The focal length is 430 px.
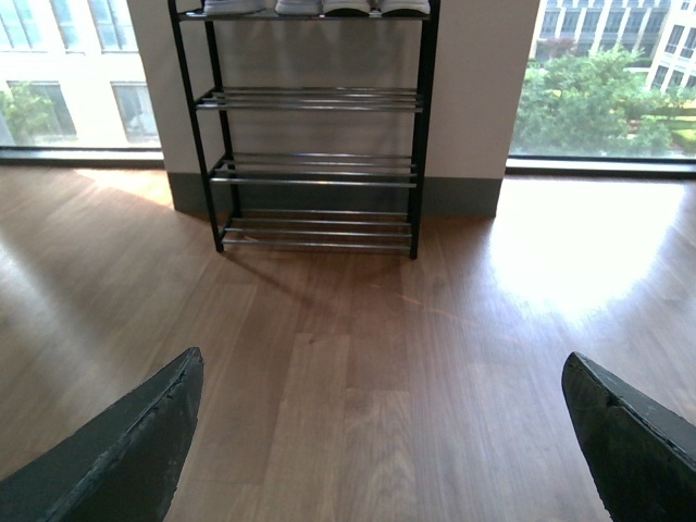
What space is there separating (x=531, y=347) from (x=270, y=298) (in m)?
0.526

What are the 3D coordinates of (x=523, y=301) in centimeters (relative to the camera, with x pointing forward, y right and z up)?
(91.2, 37.0, -7.5)

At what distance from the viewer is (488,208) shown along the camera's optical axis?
1244 millimetres

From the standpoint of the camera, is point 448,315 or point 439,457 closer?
point 439,457

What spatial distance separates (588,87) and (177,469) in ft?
5.328

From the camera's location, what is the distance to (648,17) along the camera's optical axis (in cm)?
125.9

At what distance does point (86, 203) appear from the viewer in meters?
1.314

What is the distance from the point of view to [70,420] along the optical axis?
66.5 centimetres

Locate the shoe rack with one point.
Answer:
(314, 129)

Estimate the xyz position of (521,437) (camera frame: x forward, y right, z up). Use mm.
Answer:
(641, 258, -256)

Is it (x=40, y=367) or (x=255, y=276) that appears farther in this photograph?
(x=255, y=276)

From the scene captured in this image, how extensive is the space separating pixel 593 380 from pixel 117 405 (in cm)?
9.2

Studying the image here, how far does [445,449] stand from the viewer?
0.628m

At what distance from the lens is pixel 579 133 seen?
4.712ft

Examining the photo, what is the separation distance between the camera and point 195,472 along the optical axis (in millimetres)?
602

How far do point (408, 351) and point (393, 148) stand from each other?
0.608 meters

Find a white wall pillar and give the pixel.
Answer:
(469,75)

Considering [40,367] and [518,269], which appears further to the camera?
[518,269]

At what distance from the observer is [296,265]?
1035 mm
